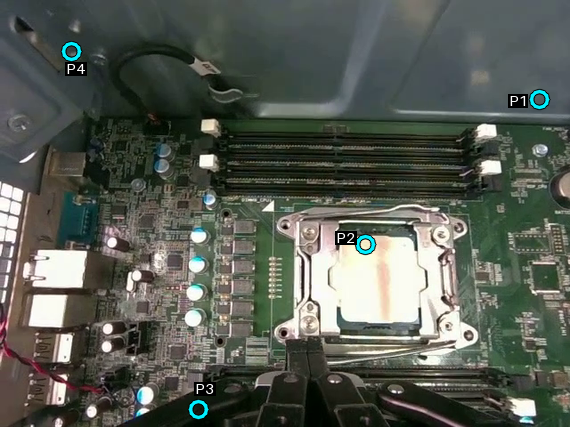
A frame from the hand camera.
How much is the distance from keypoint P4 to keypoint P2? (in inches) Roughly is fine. Approximately 6 inches
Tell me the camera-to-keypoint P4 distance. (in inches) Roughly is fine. Approximately 6 inches
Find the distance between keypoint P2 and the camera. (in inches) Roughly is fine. Approximately 7 inches
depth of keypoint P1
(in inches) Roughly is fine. Approximately 7 inches
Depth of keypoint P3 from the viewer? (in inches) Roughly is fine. Approximately 4 inches
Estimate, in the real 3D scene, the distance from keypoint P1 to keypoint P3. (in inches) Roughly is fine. Approximately 8 inches
